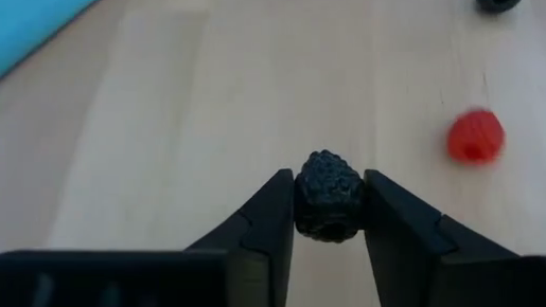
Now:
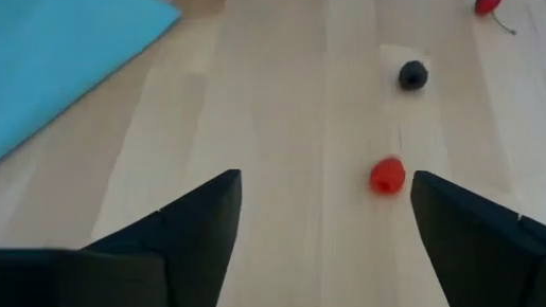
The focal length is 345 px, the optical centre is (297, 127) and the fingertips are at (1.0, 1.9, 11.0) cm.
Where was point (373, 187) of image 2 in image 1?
[453, 153]
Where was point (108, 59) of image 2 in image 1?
out of view
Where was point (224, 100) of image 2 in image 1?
[227, 41]
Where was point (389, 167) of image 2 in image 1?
[479, 125]
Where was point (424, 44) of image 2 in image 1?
out of view
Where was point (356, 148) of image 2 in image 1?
[423, 102]
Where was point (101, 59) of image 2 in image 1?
out of view
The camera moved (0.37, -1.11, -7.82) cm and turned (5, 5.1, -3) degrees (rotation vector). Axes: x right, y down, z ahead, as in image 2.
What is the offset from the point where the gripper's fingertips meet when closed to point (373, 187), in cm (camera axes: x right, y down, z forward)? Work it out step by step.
Match in image 1: (453, 153)
Lens distortion: small
Corrected for the turn = (453, 153) rotated by (-5, -5.1, 3) degrees = (417, 189)
Disparity in x = 417 − 373 = 44 px
Pixels from centre = 417 − 297 = 120 px
Depth = (focal length × move right − pixels from centre × move ahead) / disparity = (345 × 0.37 − 120 × (-7.82)) / 44 = (127.65 − (-938.4)) / 44 = 1066.05 / 44 = 24.2 cm
Right of the camera = (x − centre x) × depth / focal length = (373 − 297) × 24.2 / 345 = 5.3 cm
Down from the camera = (y − centre y) × depth / focal length = (187 − 127) × 24.2 / 345 = 4.2 cm
Offset = (right, down, depth) − fingertips = (5.3, 4.2, 24.2) − (1.0, 1.9, 11.0) = (4.3, 2.3, 13.2) cm
Between the fingers? no
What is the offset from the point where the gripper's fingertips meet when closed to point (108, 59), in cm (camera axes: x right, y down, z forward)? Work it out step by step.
Match in image 1: out of view, so can't triangulate
Estimated depth ≈ 26.4 cm
Right of the camera ≈ -14.6 cm
Down from the camera ≈ -5.3 cm
Offset = (right, down, depth) − fingertips = (-14.6, -5.3, 26.4) − (1.0, 1.9, 11.0) = (-15.6, -7.2, 15.4) cm
Between the fingers? no
